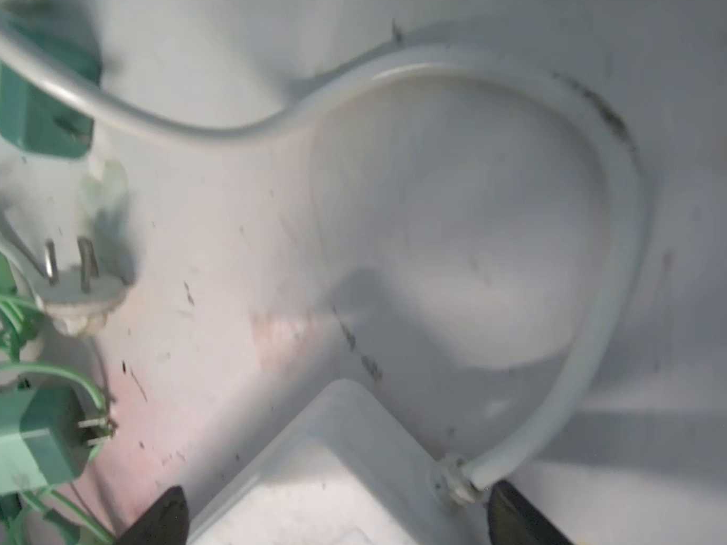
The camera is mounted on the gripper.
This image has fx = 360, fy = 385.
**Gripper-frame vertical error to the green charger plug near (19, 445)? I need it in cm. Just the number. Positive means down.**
4.1

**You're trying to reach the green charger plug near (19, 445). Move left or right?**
left

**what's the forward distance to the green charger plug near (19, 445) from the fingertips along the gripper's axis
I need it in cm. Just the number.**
5.7

